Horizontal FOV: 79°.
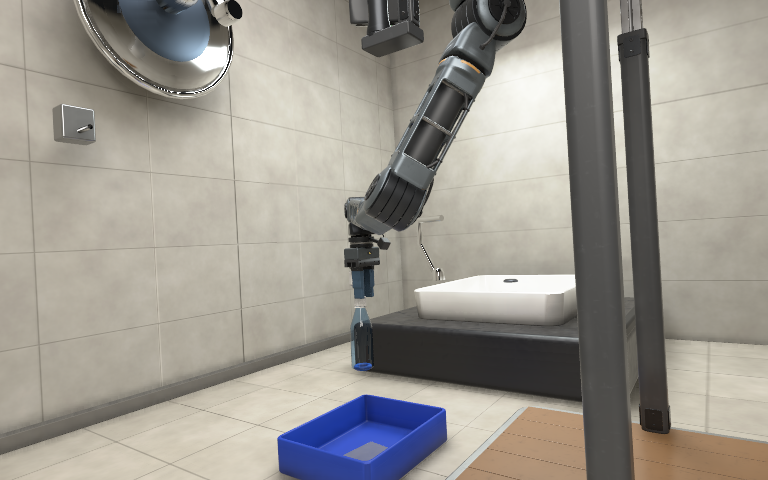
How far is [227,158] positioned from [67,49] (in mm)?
710

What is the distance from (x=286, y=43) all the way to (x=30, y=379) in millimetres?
1899

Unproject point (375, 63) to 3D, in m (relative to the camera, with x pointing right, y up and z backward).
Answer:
(-0.058, 1.195, -3.165)

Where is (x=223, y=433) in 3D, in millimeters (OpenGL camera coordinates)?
(-505, -608, -1470)

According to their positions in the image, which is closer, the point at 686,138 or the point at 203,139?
the point at 203,139

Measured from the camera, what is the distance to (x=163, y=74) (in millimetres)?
1733

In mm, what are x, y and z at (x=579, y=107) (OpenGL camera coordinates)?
(240, 163, -574)

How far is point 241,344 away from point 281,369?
22.1cm

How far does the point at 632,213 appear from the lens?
3.278 ft

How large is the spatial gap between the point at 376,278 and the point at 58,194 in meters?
1.855

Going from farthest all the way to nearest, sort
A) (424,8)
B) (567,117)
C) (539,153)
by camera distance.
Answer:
(424,8), (539,153), (567,117)

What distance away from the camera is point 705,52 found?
2265 millimetres

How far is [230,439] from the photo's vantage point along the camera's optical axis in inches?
55.91

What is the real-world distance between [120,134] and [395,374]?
1.439 meters

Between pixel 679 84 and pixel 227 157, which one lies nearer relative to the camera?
pixel 227 157

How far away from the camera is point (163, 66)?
1.733 metres

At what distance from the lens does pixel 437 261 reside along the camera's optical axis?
314.1 cm

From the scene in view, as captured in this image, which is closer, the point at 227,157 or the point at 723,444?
the point at 723,444

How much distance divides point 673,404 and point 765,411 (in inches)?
9.41

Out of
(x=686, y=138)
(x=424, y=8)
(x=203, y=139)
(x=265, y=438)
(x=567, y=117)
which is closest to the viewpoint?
(x=567, y=117)

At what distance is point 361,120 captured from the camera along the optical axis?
3.006 metres

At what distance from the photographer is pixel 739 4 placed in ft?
7.172

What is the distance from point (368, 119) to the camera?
10.068 feet
